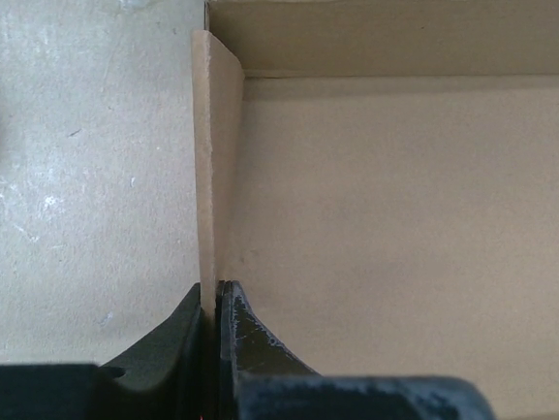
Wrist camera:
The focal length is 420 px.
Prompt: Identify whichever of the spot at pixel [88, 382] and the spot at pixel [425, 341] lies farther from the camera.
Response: It would be the spot at pixel [425, 341].

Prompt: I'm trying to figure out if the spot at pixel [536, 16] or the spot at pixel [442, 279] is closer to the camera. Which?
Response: The spot at pixel [536, 16] is the nearer one.

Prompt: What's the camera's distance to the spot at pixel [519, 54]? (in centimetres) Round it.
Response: It's about 18 centimetres away.

